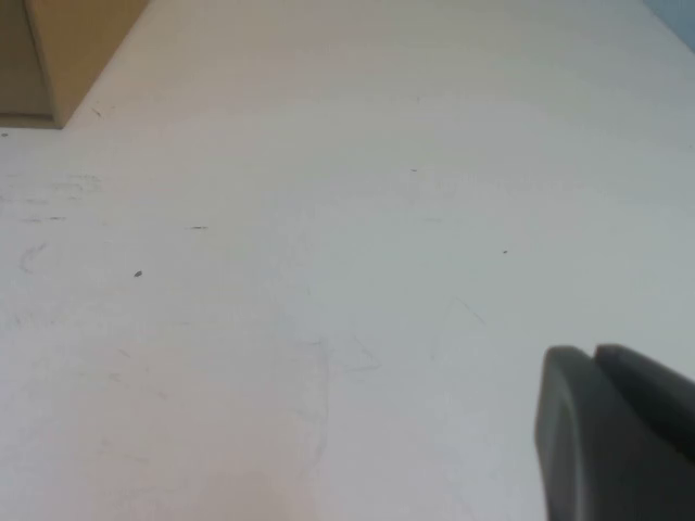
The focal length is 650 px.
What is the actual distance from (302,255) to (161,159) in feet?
0.43

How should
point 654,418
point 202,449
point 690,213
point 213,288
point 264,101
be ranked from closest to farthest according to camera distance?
point 654,418 → point 202,449 → point 213,288 → point 690,213 → point 264,101

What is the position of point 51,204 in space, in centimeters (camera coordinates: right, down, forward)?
(-16.5, -3.7, 38.0)

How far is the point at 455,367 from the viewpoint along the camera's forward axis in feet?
0.96

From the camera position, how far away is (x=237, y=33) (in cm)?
57.9

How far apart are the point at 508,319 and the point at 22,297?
23.6 centimetres

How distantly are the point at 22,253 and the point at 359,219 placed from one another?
0.595 feet

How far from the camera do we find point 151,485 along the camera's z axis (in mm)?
247

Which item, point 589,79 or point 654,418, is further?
point 589,79

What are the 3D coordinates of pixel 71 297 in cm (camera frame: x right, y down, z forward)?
(-13.0, 1.5, 32.2)

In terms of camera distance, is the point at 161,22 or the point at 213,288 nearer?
the point at 213,288

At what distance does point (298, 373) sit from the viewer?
289 mm

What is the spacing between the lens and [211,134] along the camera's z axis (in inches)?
17.56

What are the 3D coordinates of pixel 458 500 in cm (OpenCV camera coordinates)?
(4.5, 8.7, 24.5)

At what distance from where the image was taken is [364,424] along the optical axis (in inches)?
10.62

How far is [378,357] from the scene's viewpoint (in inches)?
11.70

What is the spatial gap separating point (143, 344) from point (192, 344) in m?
0.02

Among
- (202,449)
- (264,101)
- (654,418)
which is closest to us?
(654,418)

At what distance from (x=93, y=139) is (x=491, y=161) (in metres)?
0.26

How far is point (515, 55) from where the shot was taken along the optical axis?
1.834ft

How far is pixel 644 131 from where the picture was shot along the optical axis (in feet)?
1.52

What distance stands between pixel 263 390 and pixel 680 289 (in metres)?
0.22

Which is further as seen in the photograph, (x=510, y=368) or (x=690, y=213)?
(x=690, y=213)
